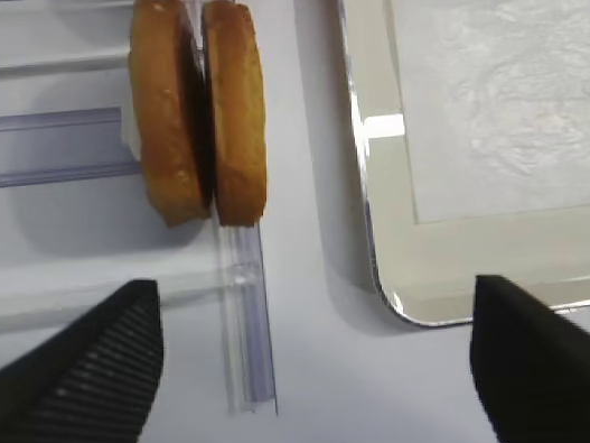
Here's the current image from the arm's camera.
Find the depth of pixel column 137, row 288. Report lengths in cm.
11.3
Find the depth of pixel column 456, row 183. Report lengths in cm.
30.2
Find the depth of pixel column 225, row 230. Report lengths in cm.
29.4
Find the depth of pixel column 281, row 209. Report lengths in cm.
29.7
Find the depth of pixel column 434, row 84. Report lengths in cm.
30.3
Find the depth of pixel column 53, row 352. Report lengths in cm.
8.9
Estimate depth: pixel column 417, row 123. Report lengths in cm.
30.2
